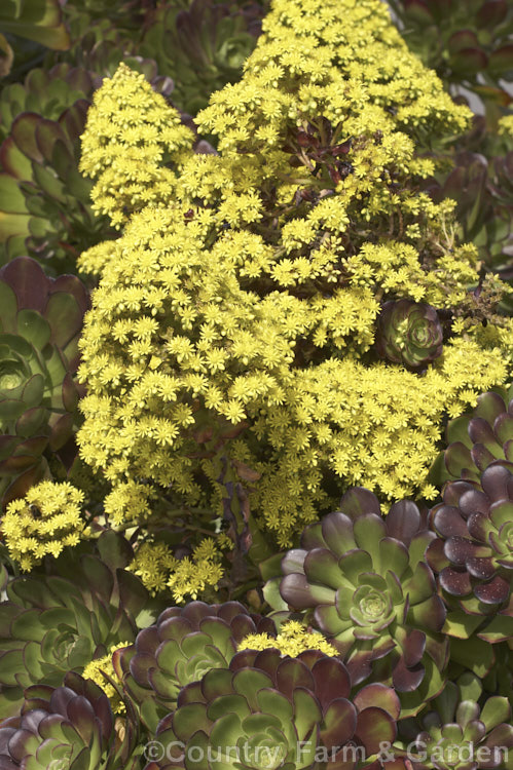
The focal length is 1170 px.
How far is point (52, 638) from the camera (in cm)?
114.5
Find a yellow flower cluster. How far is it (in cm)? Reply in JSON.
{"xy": [132, 146], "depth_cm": 118.5}
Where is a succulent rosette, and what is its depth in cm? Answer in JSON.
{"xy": [372, 594], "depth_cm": 106.5}
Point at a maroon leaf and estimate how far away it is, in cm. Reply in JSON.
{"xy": [330, 681], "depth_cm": 98.1}
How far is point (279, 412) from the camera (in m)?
1.080
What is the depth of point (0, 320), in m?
1.201
